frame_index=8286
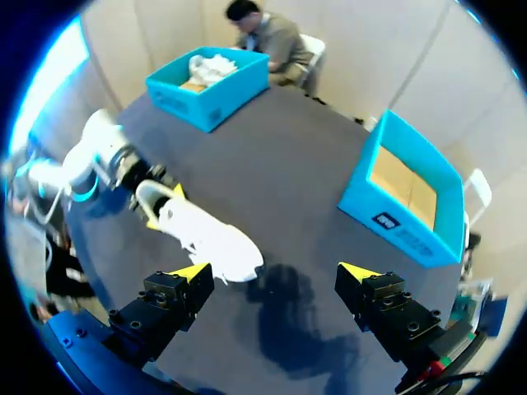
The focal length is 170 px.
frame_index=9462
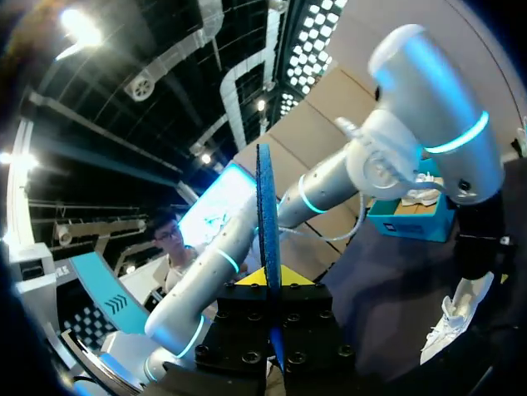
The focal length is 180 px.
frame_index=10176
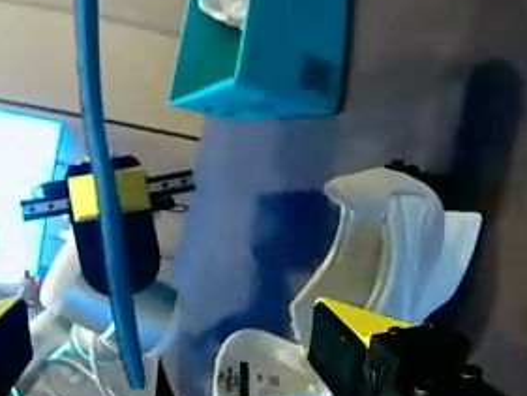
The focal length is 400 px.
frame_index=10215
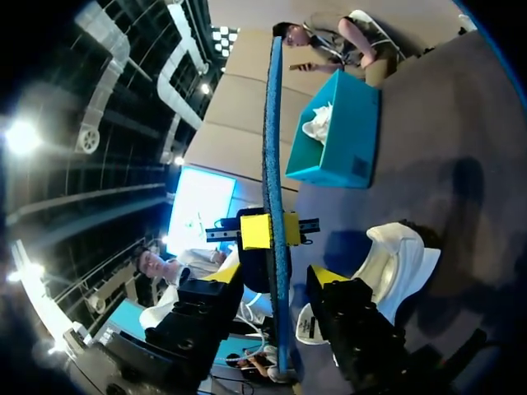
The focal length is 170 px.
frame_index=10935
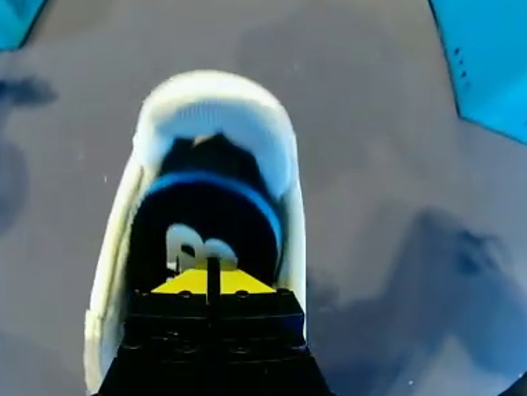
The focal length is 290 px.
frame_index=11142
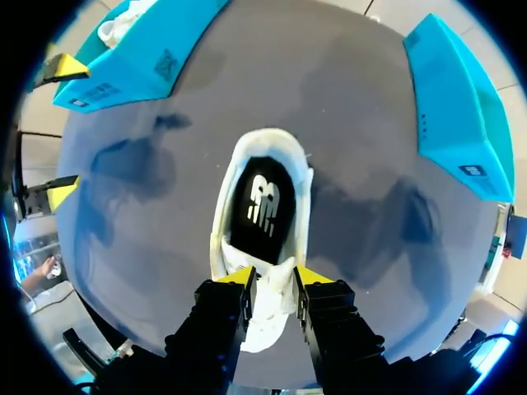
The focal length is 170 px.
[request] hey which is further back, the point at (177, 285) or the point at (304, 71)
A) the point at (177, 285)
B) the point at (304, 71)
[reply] A
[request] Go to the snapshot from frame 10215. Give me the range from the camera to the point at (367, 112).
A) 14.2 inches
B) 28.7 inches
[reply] A
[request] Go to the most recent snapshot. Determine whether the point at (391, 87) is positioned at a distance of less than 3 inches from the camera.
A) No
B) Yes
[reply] A
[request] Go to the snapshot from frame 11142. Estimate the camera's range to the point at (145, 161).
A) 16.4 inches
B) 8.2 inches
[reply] B
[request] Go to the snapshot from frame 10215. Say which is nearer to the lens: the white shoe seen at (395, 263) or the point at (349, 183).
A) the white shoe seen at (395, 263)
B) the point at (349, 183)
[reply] A
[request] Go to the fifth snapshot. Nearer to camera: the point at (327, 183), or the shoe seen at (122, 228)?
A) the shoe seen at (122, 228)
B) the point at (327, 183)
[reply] A
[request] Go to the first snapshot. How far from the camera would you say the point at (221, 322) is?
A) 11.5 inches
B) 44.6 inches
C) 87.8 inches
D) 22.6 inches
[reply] A
